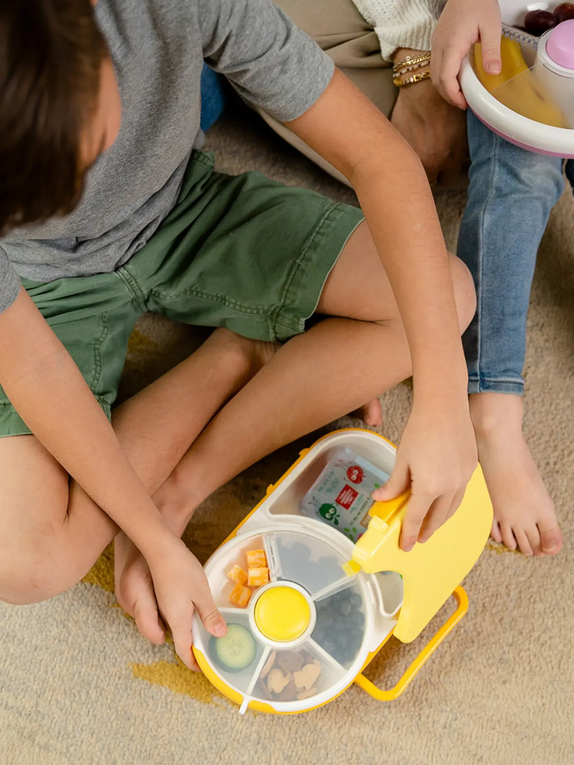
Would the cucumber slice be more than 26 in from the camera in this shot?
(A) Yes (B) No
(A) Yes
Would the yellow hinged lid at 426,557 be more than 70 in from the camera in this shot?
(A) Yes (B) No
(B) No
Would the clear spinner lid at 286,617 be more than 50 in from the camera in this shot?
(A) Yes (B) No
(B) No
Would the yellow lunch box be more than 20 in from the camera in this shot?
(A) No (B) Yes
(B) Yes
